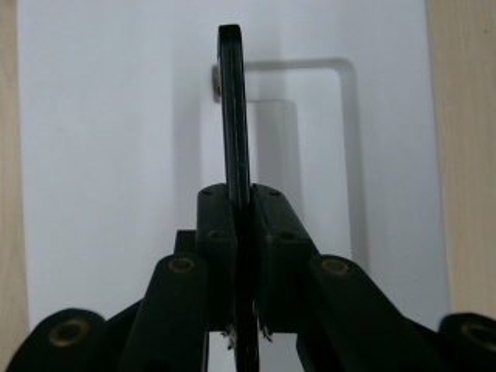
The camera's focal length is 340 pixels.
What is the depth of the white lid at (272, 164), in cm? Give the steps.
Actual size ≈ 34.9 cm
Edge pixels: (22, 164), (437, 164)
Apparent size = 437 - 22 = 415 px
Depth = focal length · actual size / apparent size = 340 · 34.9 / 415 = 28.6 cm
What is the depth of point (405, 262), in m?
0.276
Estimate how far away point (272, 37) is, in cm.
28.4
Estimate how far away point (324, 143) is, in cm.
27.8
